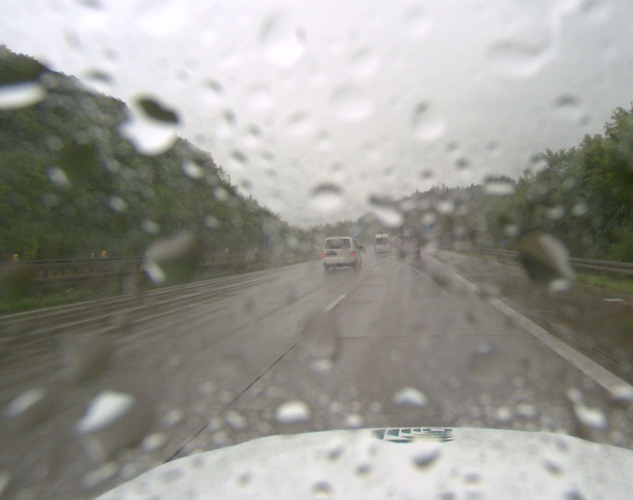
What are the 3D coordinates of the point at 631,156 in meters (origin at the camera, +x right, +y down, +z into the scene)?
(13.70, -4.01, 19.69)

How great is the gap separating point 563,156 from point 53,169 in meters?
56.9

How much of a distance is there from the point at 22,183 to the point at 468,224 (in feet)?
184

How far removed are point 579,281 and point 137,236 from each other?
64682 millimetres

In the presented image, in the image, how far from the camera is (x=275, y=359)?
7.19 meters

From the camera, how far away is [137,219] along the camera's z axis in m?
76.8

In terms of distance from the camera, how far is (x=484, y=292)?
14.2 metres

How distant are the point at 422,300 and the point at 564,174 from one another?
37156mm

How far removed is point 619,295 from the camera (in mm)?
11904

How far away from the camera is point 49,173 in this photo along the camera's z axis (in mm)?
65599

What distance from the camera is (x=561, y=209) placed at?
34.2 meters

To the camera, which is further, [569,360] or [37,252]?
[37,252]

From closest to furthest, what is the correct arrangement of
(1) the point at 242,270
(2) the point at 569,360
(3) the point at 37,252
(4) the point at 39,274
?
1. (2) the point at 569,360
2. (4) the point at 39,274
3. (1) the point at 242,270
4. (3) the point at 37,252

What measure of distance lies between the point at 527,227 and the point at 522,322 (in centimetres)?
3742

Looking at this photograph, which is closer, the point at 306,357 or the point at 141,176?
the point at 306,357

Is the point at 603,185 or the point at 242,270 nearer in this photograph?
the point at 603,185

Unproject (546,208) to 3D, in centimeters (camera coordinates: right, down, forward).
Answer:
(1857, -326, 3762)

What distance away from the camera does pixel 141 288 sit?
74.5 feet

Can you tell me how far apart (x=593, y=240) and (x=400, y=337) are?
24898 millimetres

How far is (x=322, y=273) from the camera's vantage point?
27.8 metres

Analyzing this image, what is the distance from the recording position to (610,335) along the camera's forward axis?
7241 mm

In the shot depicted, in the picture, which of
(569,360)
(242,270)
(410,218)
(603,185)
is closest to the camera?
(569,360)

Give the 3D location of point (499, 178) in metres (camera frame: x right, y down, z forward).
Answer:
(25.06, -9.46, 64.42)
